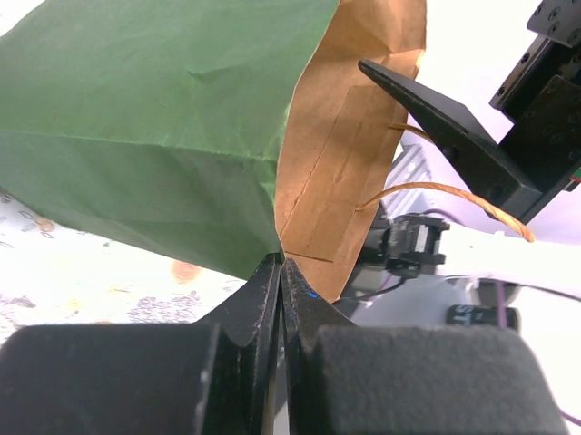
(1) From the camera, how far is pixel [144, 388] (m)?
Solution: 0.029 m
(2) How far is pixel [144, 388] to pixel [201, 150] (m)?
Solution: 0.091 m
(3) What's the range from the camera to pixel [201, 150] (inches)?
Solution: 4.4 in
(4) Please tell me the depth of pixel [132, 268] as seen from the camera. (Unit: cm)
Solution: 35.3 cm
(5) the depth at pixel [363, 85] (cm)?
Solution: 26.2 cm
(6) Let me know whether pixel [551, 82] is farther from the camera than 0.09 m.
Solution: yes
